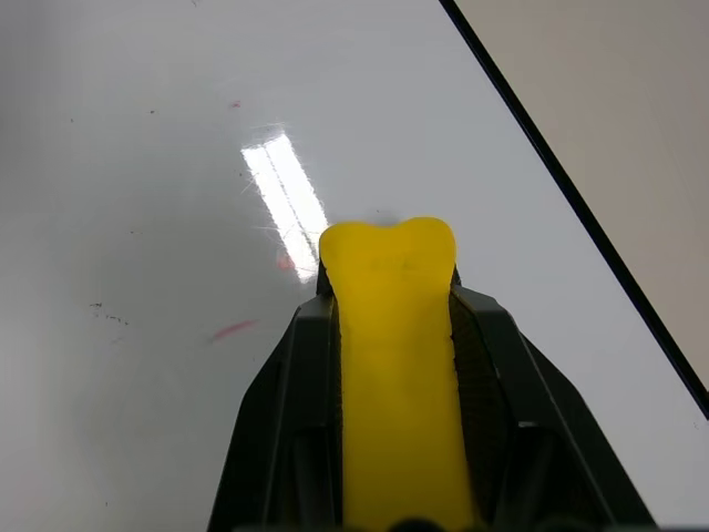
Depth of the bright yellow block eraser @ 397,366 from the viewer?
Approx. 8.5 cm
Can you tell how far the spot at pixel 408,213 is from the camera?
Approx. 12.3 cm
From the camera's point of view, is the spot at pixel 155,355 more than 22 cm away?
No
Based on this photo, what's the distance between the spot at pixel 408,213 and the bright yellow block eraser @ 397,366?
Approx. 5.2 cm
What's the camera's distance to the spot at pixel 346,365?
Approx. 8.3 cm
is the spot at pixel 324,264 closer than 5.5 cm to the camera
No
